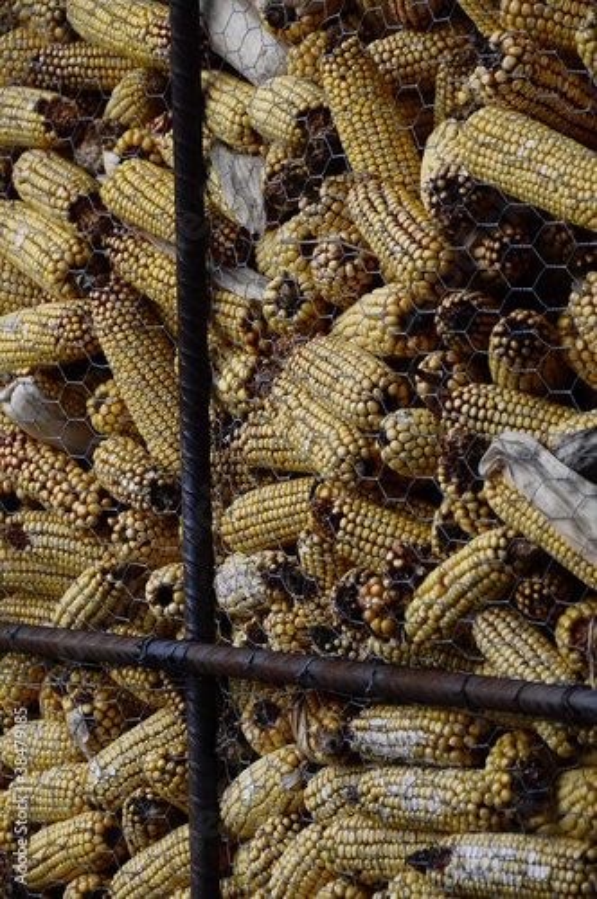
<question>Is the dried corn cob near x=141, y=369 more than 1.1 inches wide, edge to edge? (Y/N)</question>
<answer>Y</answer>
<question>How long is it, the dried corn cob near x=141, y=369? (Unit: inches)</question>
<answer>approximately 7.1 inches</answer>
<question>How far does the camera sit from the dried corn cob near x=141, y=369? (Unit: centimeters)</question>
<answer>approximately 203.4 centimeters</answer>
